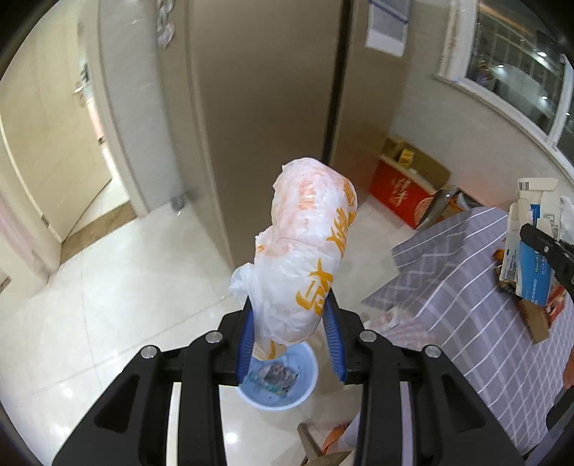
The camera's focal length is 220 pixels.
> Locate a light blue bin and estimate the distance from the camera (cm).
(283, 380), 69.8 cm
> Of the spot at (187, 70) and the pale tiled floor near (107, 305), which one is farther from the camera? Answer in a sentence.
That would be the pale tiled floor near (107, 305).
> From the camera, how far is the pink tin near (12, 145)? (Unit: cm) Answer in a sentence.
I don't see a pink tin.
